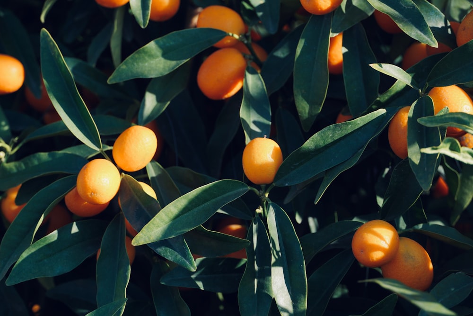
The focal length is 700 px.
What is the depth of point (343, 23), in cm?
46.8
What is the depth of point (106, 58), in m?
0.624
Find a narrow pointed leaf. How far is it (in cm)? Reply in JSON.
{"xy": [66, 94], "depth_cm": 46.9}
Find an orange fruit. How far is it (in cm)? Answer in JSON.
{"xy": [410, 265], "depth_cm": 43.0}
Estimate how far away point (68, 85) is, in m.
0.468
